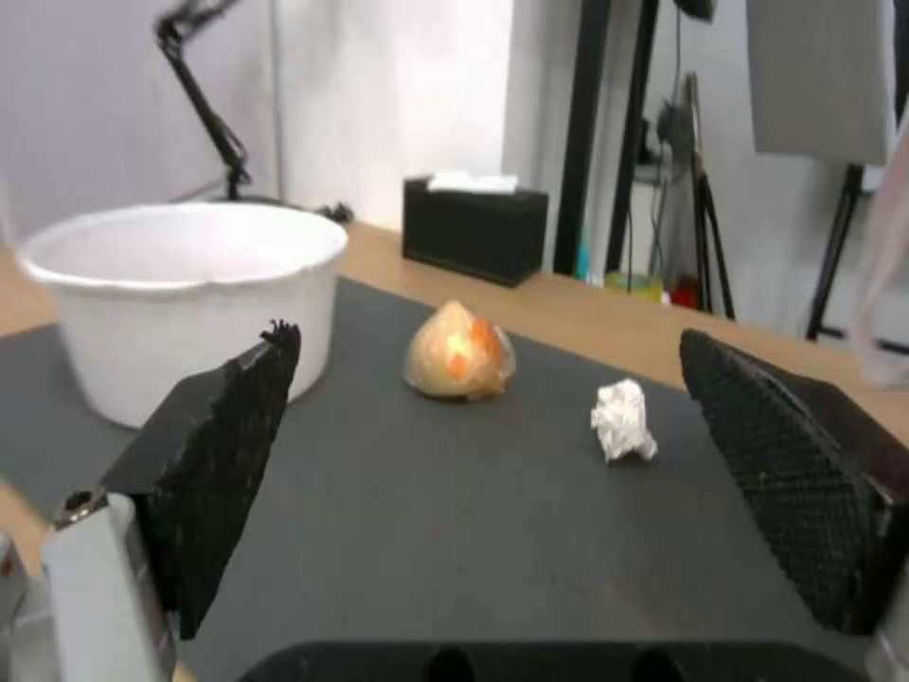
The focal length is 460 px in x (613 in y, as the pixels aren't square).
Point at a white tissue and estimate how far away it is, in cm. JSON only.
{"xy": [620, 413], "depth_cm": 33.6}
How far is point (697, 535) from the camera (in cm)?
29.4
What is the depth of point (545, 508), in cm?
30.6
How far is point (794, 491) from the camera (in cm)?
8.5
